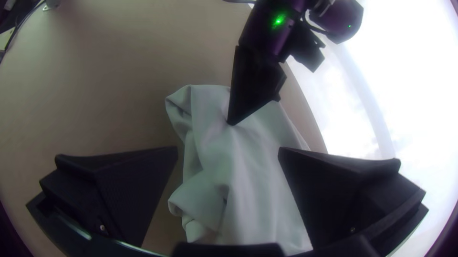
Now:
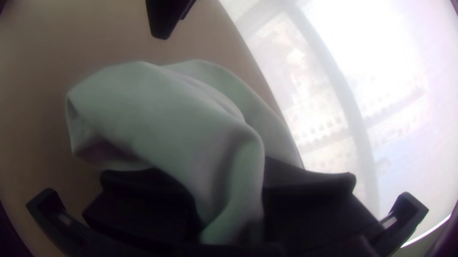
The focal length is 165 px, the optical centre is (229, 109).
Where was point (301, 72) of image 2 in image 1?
[336, 99]
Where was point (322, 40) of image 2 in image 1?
[353, 69]
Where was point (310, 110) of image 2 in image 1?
[343, 134]
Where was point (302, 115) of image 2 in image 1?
[336, 139]
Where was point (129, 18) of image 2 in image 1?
[204, 61]
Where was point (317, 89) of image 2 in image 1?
[349, 115]
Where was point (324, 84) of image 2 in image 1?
[355, 110]
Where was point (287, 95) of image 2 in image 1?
[324, 120]
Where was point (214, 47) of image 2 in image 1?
hidden
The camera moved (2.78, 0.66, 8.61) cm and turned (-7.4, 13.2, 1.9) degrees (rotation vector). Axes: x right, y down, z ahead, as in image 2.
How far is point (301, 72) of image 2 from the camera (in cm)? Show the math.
Same point in image 1: (336, 99)
Lens distortion: too large to triangulate
Depth ≈ 54.3 cm
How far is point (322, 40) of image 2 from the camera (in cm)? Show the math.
Same point in image 1: (353, 69)
Lens distortion: too large to triangulate
Depth ≈ 47.4 cm
